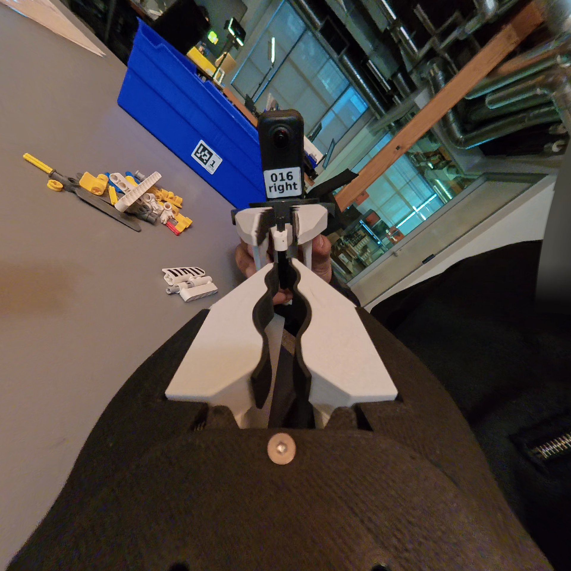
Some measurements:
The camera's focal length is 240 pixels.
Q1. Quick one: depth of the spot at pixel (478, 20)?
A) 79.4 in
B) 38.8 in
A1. A) 79.4 in

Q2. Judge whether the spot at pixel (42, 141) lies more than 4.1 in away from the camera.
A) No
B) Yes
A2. B) Yes

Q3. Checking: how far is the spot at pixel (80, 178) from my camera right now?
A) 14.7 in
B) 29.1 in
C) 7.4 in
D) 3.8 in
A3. C) 7.4 in

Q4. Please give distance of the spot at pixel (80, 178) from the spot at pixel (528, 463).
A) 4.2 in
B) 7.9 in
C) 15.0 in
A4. C) 15.0 in

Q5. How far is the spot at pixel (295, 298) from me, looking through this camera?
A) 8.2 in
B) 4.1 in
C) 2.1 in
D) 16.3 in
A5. B) 4.1 in

